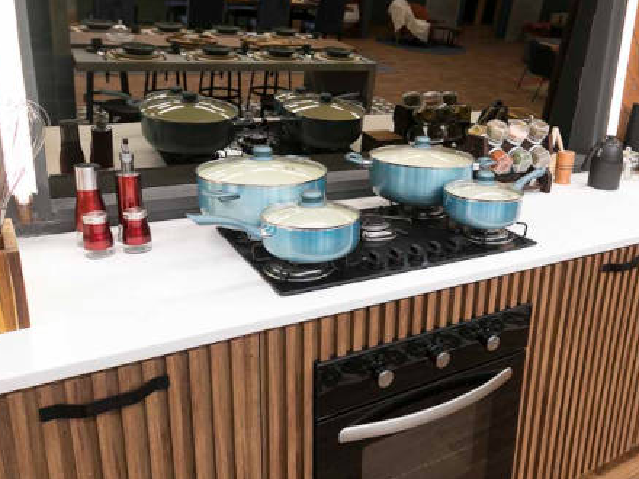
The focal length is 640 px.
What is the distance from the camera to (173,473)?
1263 mm

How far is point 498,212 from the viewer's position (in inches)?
60.9

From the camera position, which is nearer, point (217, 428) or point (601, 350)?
point (217, 428)

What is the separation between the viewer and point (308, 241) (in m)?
1.35

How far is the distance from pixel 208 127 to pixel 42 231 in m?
0.48

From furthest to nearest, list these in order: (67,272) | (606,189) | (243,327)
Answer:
(606,189), (67,272), (243,327)

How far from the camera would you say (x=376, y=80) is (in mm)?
1986

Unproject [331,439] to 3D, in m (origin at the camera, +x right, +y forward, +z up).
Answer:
(0.03, 1.38, -0.43)

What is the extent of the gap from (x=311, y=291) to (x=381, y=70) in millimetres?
916

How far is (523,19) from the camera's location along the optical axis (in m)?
2.18

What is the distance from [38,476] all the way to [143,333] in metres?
0.28

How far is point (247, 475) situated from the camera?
4.39 ft

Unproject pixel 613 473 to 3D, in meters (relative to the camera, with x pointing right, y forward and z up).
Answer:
(1.05, 2.15, -0.84)

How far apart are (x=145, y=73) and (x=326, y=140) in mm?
528

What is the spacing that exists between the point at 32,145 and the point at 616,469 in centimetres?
208

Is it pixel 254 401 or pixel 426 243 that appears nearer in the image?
pixel 254 401

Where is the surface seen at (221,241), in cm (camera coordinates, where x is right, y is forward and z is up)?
(-23, 160, -1)

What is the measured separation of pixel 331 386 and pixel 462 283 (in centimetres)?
38

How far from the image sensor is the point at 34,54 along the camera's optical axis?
5.05 ft

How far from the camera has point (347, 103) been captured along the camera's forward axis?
1983 millimetres

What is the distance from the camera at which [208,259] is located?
150 cm

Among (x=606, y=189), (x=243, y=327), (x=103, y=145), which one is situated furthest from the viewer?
(x=606, y=189)

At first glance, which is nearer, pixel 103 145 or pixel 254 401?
pixel 254 401
